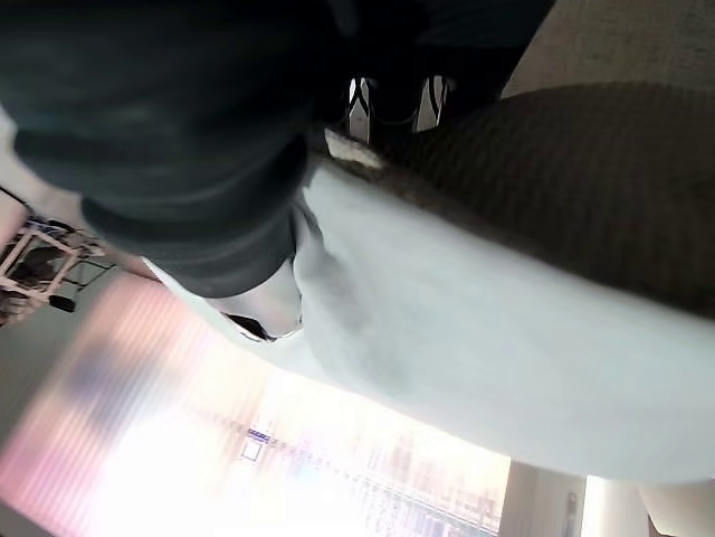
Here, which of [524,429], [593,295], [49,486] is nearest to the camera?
[593,295]

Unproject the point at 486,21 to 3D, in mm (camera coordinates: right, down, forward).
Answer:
(44, -80, 107)

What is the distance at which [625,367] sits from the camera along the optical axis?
0.106 meters

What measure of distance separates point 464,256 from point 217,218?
6.8 cm

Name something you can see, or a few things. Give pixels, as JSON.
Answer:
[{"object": "cloth", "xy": [479, 357]}]

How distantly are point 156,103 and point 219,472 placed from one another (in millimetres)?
2019

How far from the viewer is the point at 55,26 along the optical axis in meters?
0.053

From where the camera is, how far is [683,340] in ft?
0.347

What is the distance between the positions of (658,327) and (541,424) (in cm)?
5.5

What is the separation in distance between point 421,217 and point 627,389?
0.086m

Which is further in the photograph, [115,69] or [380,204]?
[380,204]

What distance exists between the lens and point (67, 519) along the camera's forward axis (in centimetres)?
176.7

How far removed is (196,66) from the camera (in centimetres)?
6.3

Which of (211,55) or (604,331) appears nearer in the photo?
(211,55)

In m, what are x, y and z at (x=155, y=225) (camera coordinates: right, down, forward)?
(-0.047, -0.015, 0.091)

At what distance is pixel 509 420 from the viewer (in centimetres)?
13.8

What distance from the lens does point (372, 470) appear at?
1.684 meters

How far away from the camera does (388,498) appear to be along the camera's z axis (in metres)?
1.626
